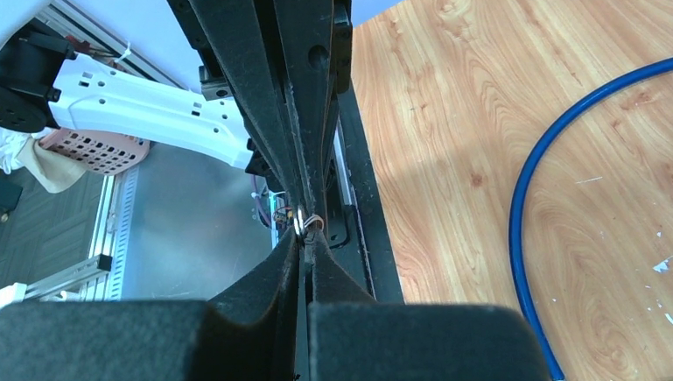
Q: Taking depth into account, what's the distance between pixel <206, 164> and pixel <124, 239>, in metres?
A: 0.228 m
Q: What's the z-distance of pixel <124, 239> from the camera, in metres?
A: 0.712 m
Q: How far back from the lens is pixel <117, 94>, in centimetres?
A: 35.8 cm
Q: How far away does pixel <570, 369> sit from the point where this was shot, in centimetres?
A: 32.9 cm
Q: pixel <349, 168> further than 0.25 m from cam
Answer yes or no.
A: yes
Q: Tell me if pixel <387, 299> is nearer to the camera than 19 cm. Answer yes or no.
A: no
